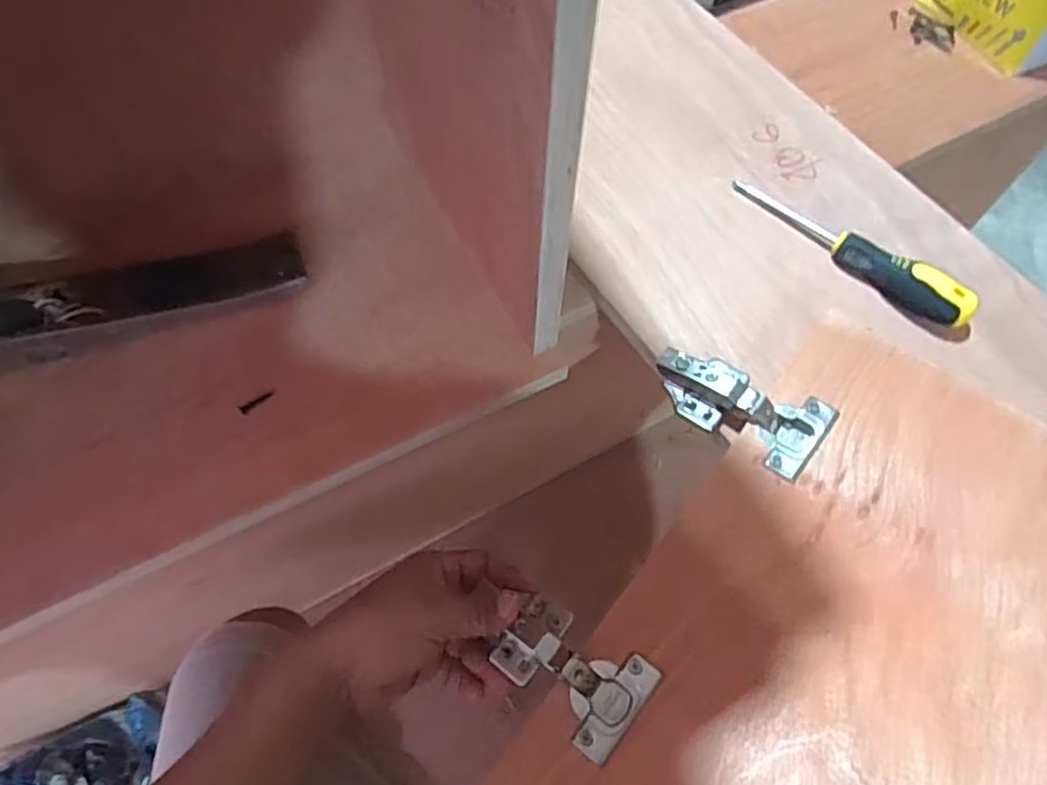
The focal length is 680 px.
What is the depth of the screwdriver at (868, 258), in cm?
53.4
